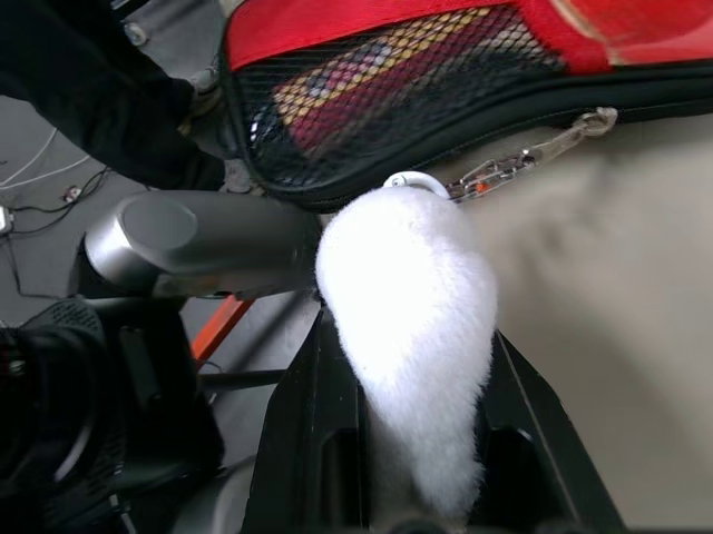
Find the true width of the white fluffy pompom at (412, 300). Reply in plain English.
Width-wise, the white fluffy pompom at (412, 300) comes in at 2.5 centimeters.
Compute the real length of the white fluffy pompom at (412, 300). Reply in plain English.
The physical length of the white fluffy pompom at (412, 300) comes to roughly 4.8 centimeters.
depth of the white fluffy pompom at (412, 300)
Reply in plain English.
Measured from the camera, the white fluffy pompom at (412, 300) is 6.5 centimeters away.
